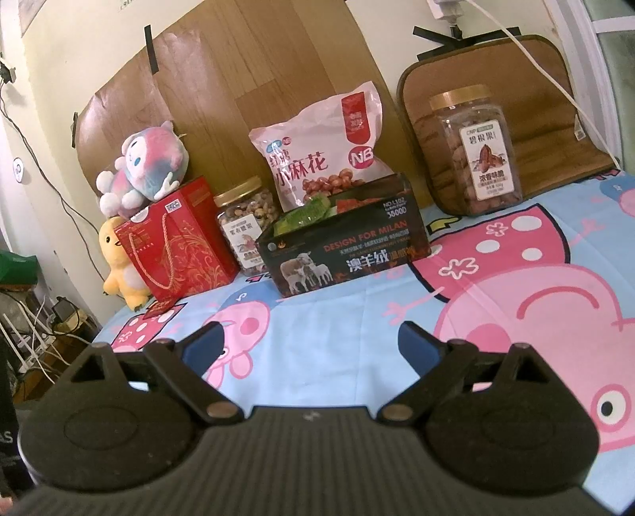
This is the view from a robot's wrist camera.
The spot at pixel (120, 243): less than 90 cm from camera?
Yep.

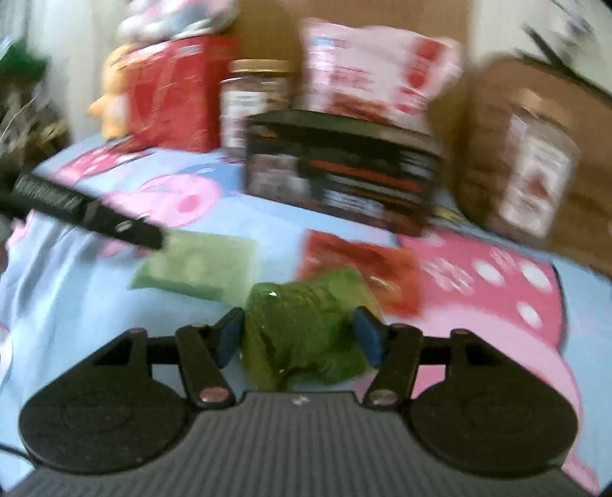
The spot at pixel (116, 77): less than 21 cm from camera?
Nope.

